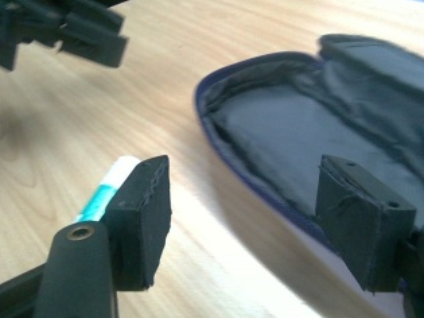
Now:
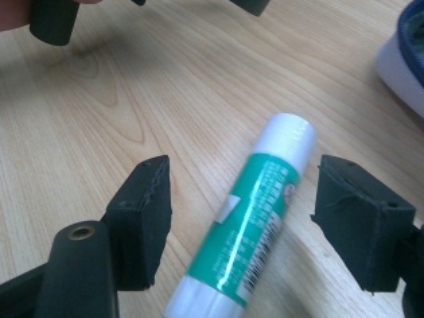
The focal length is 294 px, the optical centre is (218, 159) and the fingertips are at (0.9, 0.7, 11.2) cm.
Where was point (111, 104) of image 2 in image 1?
[12, 159]
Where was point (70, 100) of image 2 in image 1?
out of view
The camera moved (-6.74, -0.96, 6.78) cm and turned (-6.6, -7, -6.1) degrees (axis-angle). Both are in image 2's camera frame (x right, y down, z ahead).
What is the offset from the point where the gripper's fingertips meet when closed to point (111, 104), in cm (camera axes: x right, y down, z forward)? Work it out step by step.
Same point in image 1: (12, 159)
Lens distortion: small
With the camera's turn undone = (12, 159) rotated by (6.6, 7, 6.1) degrees = (63, 107)
Parallax in x = 63 - 111 = -48 px
Pixels from centre = 63 - 218 = -155 px
Depth = (focal length · move right - pixels from centre · move ahead) / parallax = (294 · (-6.74) - (-155) · 6.78) / (-48) = (-1981.56 - (-1050.9)) / (-48) = -930.66 / (-48) = 19.4 cm
Right of the camera ≈ -7.2 cm
Down from the camera ≈ -3.7 cm
Offset = (right, down, depth) - fingertips = (-7.2, -3.7, 19.4) - (0.9, 0.7, 11.2) = (-8.1, -4.4, 8.2) cm
Is that point where the fingertips would close? no
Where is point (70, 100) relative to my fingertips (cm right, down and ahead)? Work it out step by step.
Same point in image 1: out of view, so can't triangulate
Depth by eye ≈ 19.1 cm
Right of the camera = (x - centre x) · depth / focal length = (70 - 218) · 19.1 / 294 = -9.6 cm
Down from the camera = (y - centre y) · depth / focal length = (100 - 159) · 19.1 / 294 = -3.8 cm
Offset = (right, down, depth) - fingertips = (-9.6, -3.8, 19.1) - (0.9, 0.7, 11.2) = (-10.5, -4.5, 7.9) cm
Is that point where the fingertips would close? no
